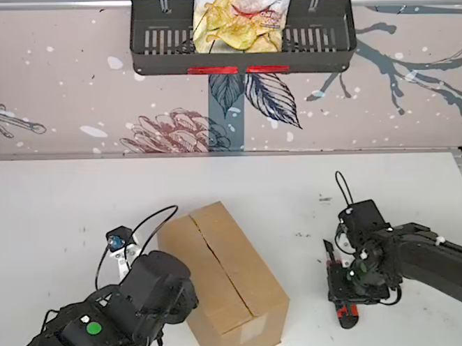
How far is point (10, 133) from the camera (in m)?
1.231
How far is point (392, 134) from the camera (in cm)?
123.7
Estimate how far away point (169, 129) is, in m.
1.232
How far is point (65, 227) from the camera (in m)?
1.105
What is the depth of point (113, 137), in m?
1.247
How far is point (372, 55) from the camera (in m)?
1.088
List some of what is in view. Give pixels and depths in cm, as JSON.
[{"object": "Chuba cassava chips bag", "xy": [231, 19], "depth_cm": 89.0}]
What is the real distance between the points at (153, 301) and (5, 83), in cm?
76.5
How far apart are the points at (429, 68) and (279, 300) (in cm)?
65.1
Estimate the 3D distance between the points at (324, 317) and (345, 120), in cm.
50.1
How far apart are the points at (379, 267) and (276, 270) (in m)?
0.296
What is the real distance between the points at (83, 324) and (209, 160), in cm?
75.2
